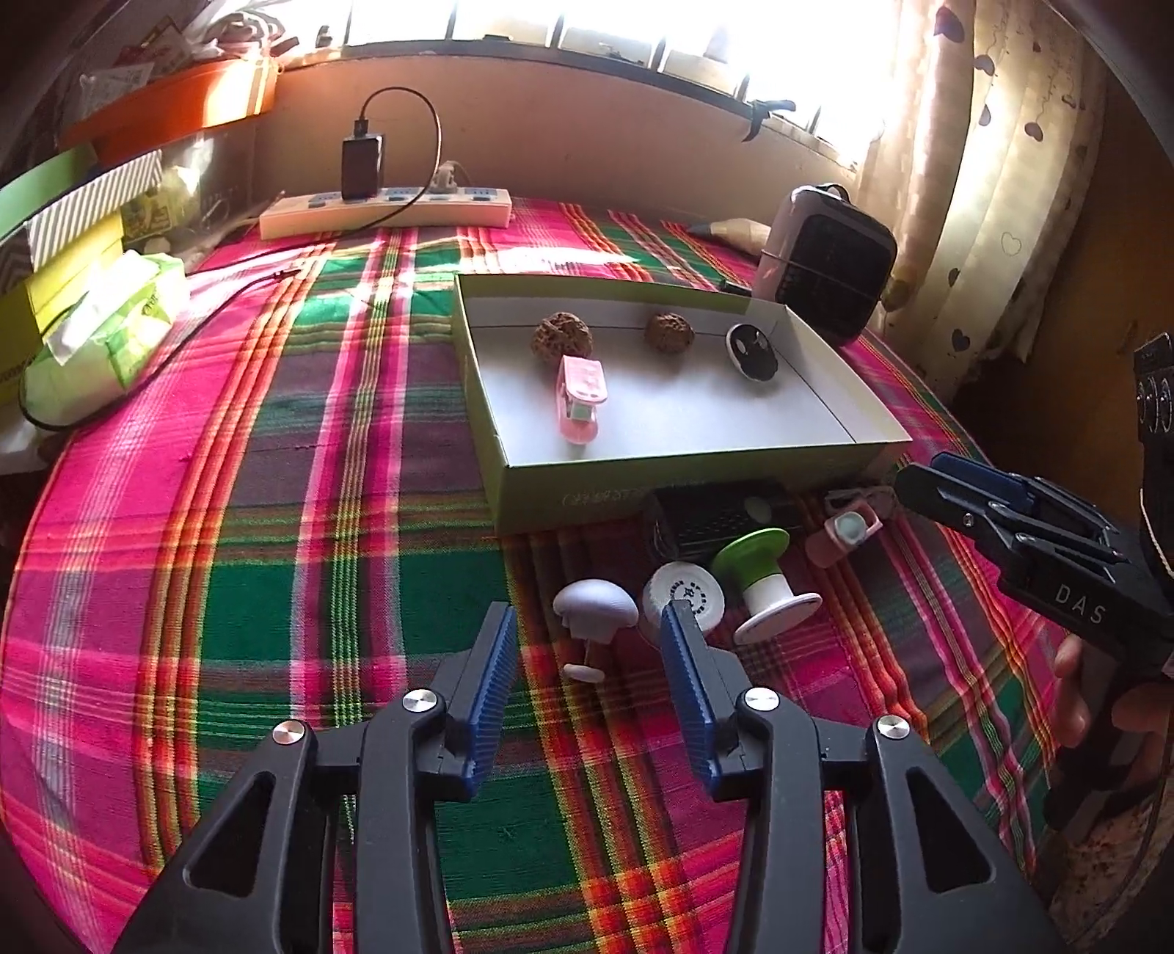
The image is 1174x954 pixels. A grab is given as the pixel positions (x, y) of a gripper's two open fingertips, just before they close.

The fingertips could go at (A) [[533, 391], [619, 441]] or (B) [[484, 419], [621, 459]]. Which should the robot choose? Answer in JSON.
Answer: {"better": "A", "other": "blocked"}

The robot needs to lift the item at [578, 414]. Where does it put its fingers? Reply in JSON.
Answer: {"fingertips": [[533, 407], [616, 420]]}

